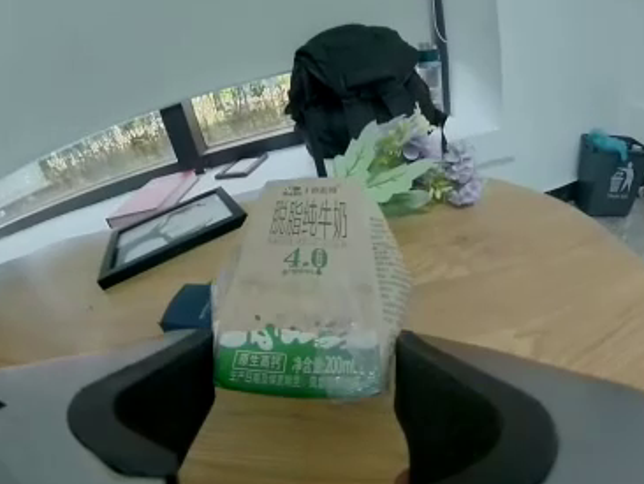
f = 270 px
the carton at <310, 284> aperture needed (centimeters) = 7.6
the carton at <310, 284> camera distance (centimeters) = 9.4
